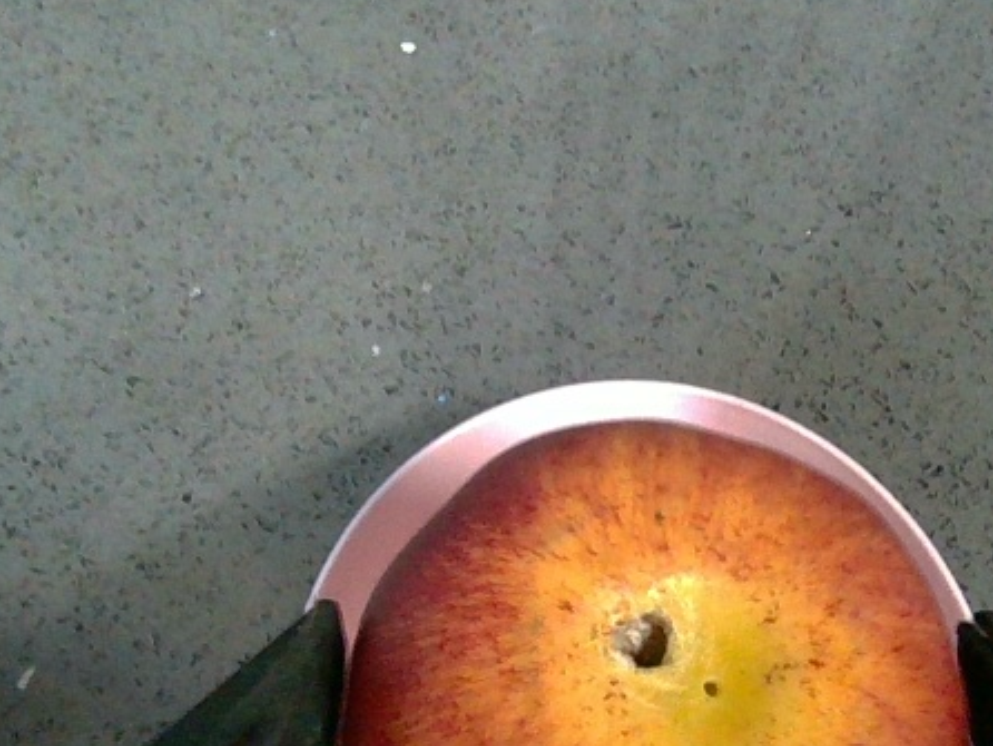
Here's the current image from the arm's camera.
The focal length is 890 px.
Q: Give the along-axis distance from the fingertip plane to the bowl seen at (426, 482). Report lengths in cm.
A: 6.2cm.
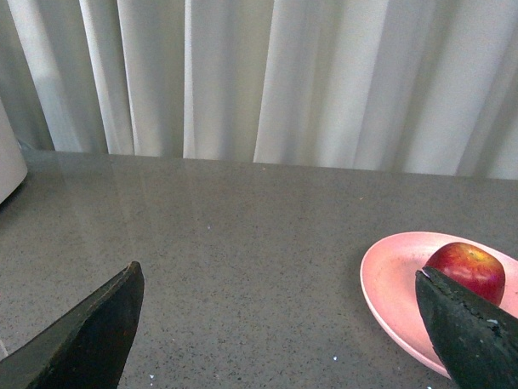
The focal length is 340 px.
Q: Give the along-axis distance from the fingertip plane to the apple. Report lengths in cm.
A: 19.9cm.
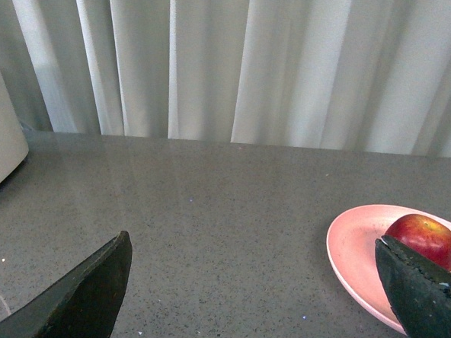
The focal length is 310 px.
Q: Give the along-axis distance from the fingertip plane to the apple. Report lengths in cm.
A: 19.9cm.
